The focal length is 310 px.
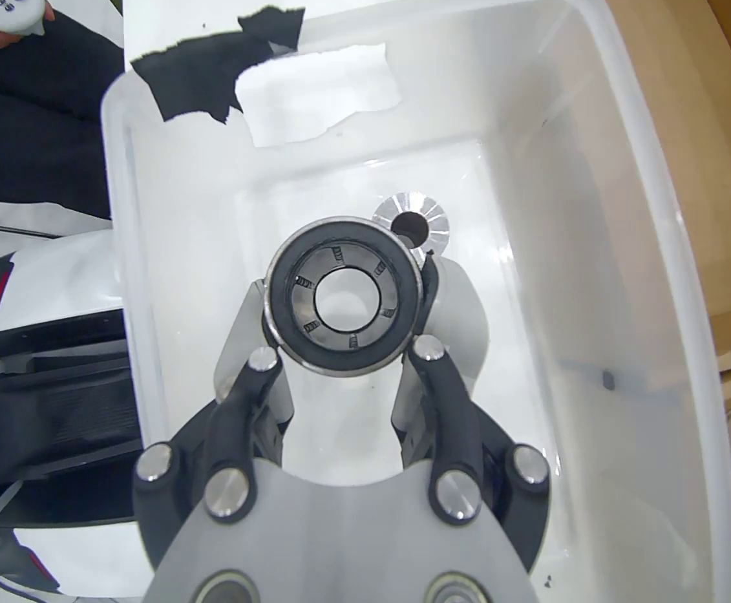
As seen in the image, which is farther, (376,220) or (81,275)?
(81,275)

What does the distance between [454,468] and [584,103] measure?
0.141 meters

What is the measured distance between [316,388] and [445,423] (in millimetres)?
138

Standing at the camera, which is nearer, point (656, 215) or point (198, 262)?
point (656, 215)

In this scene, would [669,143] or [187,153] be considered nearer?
[187,153]

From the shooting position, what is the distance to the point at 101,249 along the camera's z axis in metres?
0.449

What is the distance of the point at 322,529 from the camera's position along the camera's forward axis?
2.18 inches

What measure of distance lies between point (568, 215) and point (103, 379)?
681 millimetres

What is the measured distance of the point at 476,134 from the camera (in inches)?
7.46

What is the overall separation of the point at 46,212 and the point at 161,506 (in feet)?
3.690

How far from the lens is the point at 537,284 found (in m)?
0.180

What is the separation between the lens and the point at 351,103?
5.61 inches

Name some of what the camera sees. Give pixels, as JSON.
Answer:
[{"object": "ring bearing", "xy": [344, 296]}, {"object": "clear bin", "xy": [640, 146]}]

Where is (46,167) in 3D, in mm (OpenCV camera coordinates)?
(-445, -185, 378)

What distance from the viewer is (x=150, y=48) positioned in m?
0.205

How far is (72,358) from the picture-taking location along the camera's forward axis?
1.841 feet

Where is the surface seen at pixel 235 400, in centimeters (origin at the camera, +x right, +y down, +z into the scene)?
(-3.3, 2.5, 7.8)

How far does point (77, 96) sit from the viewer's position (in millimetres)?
373
